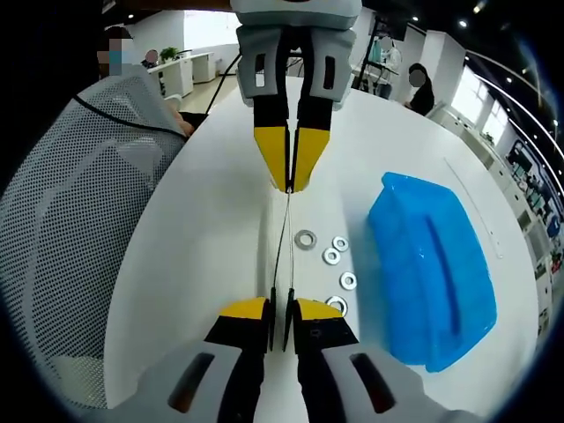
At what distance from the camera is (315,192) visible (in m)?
0.197

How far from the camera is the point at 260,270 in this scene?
0.455 ft

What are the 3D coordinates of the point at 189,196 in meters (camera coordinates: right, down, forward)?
(-0.098, -0.020, 0.176)

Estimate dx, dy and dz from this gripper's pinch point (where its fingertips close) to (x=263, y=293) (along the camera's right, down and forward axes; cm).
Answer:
(-1.9, -0.4, 0.3)

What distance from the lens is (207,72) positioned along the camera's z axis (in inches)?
110.75

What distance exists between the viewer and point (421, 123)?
50.0 centimetres

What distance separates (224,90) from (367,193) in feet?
11.053

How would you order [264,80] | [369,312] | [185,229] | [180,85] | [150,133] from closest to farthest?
[264,80] → [369,312] → [185,229] → [150,133] → [180,85]

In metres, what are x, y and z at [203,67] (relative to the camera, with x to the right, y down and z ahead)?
(-1.654, -3.059, 2.679)

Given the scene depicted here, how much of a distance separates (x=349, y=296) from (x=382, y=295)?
0.104 ft

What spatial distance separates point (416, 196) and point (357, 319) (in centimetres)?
14.0

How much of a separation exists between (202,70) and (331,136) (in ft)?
13.712

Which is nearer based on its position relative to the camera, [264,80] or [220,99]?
[264,80]

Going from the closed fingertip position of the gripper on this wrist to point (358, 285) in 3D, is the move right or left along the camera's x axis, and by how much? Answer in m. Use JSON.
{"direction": "right", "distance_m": 0.058}

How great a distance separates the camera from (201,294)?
121 millimetres

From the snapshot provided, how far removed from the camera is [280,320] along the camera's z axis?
118 mm

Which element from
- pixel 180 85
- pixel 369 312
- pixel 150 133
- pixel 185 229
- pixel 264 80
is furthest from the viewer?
pixel 180 85

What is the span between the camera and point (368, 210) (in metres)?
0.190

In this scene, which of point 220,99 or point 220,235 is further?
point 220,99

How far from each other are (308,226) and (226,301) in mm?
96

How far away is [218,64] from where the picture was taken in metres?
3.050

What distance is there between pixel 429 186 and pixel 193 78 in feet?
14.575

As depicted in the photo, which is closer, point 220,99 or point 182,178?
point 182,178

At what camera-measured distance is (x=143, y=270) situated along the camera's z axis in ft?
0.401

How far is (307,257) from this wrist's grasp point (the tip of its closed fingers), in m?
0.039

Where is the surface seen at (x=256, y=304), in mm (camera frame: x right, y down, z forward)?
(-15, 50, 96)

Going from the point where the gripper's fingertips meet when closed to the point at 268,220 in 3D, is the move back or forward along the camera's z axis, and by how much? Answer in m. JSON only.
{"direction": "forward", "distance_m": 0.043}
